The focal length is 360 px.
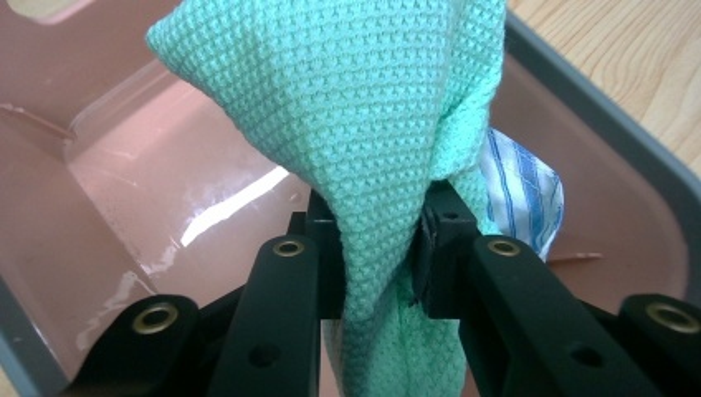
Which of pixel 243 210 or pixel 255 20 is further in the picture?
pixel 243 210

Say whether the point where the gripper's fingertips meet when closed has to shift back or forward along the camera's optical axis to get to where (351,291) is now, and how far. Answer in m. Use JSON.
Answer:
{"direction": "back", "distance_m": 0.028}

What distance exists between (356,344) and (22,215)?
0.497ft

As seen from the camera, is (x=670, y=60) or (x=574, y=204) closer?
(x=574, y=204)

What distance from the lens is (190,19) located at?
74mm

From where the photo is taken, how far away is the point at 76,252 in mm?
160

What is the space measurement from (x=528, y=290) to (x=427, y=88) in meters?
0.045

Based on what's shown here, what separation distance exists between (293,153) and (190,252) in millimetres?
140

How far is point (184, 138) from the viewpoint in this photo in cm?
20.6

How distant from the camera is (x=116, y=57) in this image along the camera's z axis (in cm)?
19.6

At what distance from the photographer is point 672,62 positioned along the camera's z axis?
22.5 centimetres

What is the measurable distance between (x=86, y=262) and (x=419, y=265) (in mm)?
155

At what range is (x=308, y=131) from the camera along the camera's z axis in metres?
0.077

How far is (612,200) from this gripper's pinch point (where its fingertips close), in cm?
9.6

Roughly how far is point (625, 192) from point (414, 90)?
4.14 inches

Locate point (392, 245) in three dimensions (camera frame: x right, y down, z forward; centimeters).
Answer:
(1.0, 1.1, 8.4)

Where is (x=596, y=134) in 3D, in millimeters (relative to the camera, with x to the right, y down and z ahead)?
(88, -23, 127)

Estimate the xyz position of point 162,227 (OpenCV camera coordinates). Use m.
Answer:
(-0.102, 0.016, 0.195)

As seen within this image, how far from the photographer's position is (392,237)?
0.084 m

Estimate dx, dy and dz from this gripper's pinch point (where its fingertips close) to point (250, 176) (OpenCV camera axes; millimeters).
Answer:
(-66, -15, 91)

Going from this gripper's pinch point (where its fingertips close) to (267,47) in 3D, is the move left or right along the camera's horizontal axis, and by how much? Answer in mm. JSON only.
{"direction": "left", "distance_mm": 27}

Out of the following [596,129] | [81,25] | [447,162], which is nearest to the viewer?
[447,162]

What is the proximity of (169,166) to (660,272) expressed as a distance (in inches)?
9.09

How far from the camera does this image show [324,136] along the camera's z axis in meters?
0.077

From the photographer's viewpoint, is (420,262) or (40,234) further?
(40,234)

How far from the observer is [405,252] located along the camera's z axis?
8.9cm

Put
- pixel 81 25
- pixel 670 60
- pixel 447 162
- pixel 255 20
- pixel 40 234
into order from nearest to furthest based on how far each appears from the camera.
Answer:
pixel 255 20 → pixel 447 162 → pixel 40 234 → pixel 81 25 → pixel 670 60
